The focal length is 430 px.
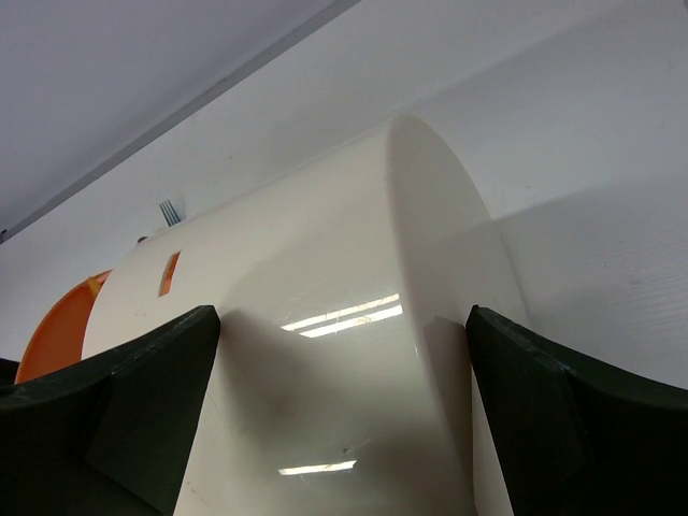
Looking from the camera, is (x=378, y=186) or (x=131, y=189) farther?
(x=131, y=189)

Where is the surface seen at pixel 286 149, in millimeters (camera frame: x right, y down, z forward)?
(-59, -118, 469)

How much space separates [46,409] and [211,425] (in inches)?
3.45

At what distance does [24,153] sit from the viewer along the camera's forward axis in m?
0.619

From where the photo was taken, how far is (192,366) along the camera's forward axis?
0.407 ft

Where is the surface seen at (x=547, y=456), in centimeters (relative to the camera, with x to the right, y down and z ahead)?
(4.4, 4.2, 8.9)

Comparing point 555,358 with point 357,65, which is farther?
point 357,65

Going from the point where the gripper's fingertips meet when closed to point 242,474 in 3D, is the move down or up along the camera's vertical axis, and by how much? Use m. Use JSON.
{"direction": "down", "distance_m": 0.051}

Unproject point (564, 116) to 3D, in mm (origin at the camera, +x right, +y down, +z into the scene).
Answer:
(174, -108, 326)

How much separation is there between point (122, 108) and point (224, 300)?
53.1 centimetres

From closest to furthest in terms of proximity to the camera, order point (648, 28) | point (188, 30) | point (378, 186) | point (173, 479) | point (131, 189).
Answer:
point (173, 479)
point (378, 186)
point (648, 28)
point (188, 30)
point (131, 189)

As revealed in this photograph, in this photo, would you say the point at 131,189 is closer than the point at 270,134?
No

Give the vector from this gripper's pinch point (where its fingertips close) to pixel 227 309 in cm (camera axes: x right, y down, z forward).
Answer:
(-4.0, -0.2, 0.2)

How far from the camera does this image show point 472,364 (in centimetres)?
14.4

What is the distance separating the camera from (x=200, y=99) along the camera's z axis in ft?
1.830

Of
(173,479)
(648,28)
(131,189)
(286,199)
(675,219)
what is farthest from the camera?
(131,189)

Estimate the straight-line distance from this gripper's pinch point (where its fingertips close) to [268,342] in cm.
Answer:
2.7

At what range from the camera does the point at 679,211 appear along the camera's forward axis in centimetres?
28.2

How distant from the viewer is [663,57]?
0.296 m

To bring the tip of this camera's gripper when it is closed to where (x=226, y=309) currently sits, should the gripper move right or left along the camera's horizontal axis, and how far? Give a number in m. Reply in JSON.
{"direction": "left", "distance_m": 0.041}

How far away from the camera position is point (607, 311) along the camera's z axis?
0.297m

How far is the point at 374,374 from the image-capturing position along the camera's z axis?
0.401ft

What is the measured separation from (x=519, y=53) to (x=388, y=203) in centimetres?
29.3

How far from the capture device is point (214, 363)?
14.8 centimetres

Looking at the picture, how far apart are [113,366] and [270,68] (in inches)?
18.68

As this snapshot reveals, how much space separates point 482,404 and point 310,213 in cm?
8.6

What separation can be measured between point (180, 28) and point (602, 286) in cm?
48.5
